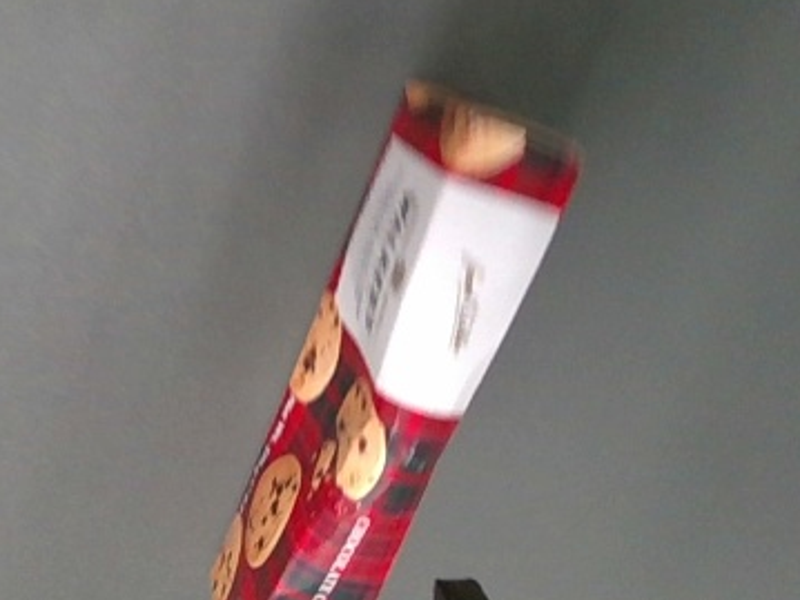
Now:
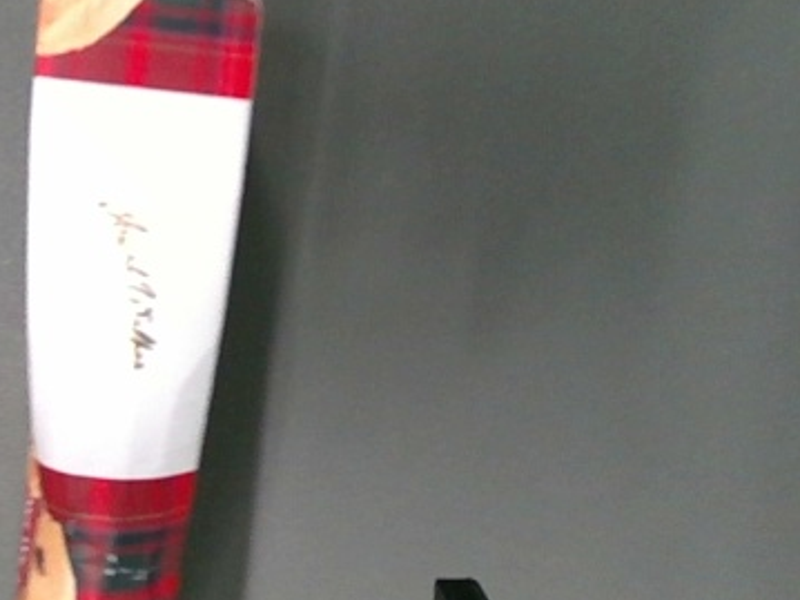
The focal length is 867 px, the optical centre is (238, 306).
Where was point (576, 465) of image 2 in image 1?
[645, 470]
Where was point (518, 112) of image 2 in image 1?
[680, 241]
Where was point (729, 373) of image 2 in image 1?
[764, 436]
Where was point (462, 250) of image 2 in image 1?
[616, 319]
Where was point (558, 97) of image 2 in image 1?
[709, 237]
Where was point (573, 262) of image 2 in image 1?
[685, 342]
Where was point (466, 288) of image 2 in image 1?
[611, 343]
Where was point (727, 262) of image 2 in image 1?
[785, 366]
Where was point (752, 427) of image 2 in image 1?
[767, 474]
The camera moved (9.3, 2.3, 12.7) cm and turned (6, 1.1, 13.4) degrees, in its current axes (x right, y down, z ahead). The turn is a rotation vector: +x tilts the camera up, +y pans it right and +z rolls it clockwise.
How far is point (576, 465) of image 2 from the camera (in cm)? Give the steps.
Same point in image 1: (645, 470)
Lens distortion: small
Without the rotation = (645, 470) rotated by (-6, -1.1, -13.4) degrees = (670, 464)
Parallax in x = 670 − 576 = 94 px
Pixels from centre = 670 − 238 = 432 px
Depth = (focal length × move right − pixels from centre × move ahead) ÷ parallax = (867 × 9.3 − 432 × 12.7) ÷ 94 = (8063.1 − 5486.4) ÷ 94 = 2576.7 ÷ 94 = 27.4 cm
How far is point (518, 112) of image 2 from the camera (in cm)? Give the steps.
Same point in image 1: (680, 241)
Lens distortion: small
Without the rotation = (680, 241) rotated by (-6, -1.1, -13.4) degrees = (640, 234)
Parallax in x = 640 − 518 = 122 px
Pixels from centre = 640 − 238 = 402 px
Depth = (focal length × move right − pixels from centre × move ahead) ÷ parallax = (867 × 9.3 − 402 × 12.7) ÷ 122 = (8063.1 − 5105.4) ÷ 122 = 2957.7 ÷ 122 = 24.2 cm
